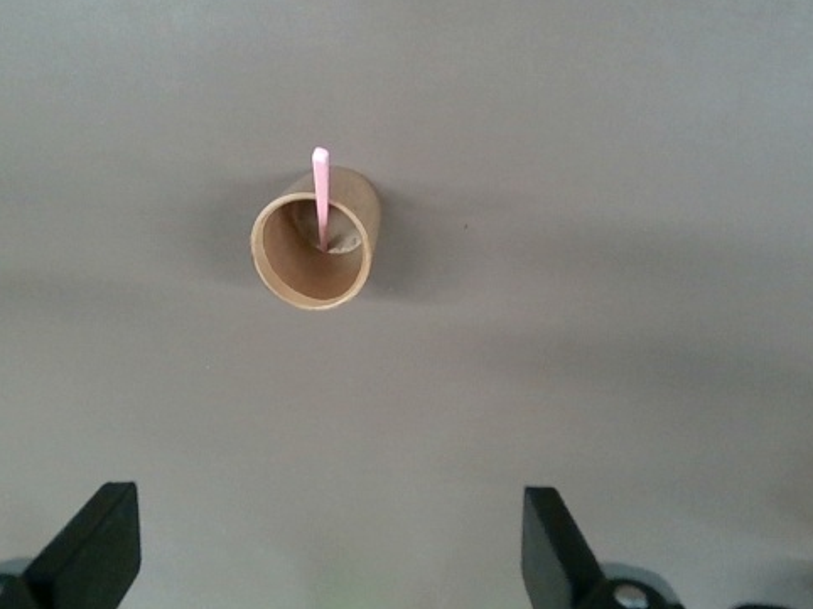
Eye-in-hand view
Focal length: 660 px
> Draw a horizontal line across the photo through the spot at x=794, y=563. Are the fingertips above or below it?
above
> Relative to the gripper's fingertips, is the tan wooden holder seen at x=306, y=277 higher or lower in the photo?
higher
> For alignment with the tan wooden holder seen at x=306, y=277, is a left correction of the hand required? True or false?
true
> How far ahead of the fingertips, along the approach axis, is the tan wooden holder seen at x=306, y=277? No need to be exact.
around 13 inches
